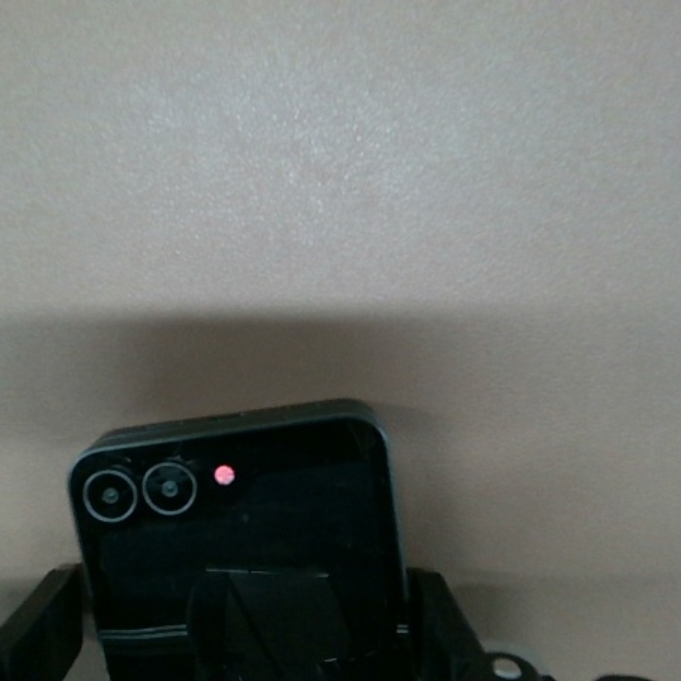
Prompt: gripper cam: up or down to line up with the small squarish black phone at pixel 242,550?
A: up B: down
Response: A

